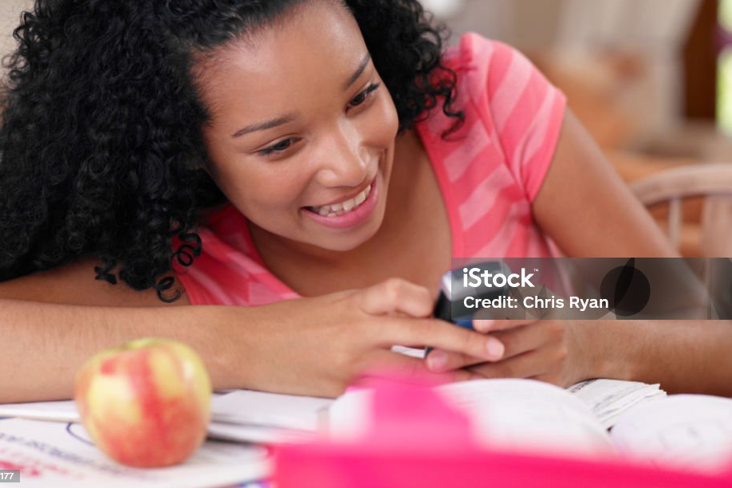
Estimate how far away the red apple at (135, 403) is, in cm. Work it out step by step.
Endpoints: (74, 398), (212, 398)
Real size ~ 9.6 cm
Apparent size = 212 - 74 = 138 px
Focal length ~ 890 px
Depth = focal length * real size / apparent size = 890 * 9.6 / 138 = 61.9 cm
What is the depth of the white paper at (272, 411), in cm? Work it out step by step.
Endpoints: (211, 403), (327, 416)
Real size ~ 9.7 cm
Apparent size = sqrt((327 - 211)**2 + (416 - 403)**2) = 117 px
Depth = focal length * real size / apparent size = 890 * 9.7 / 117 = 73.8 cm
